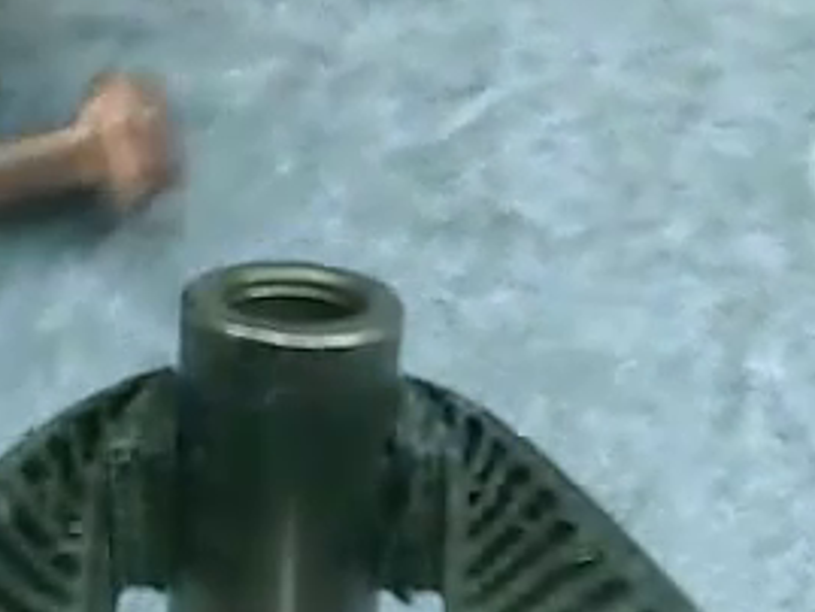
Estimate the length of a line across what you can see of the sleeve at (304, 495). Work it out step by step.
True size ~ 1.6 cm
Opposite edges: (179, 488), (385, 500)
Apparent size = sqrt((385 - 179)**2 + (500 - 488)**2) = 206 px
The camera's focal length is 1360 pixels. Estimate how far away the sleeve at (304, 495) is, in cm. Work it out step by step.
Depth = focal length * true size / apparent size = 1360 * 1.6 / 206 = 10.6 cm
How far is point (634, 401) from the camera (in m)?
0.196
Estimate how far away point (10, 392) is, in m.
0.196
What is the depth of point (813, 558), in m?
0.193
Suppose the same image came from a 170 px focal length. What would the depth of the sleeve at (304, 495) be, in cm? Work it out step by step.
Depth = focal length * true size / apparent size = 170 * 1.6 / 206 = 1.3 cm
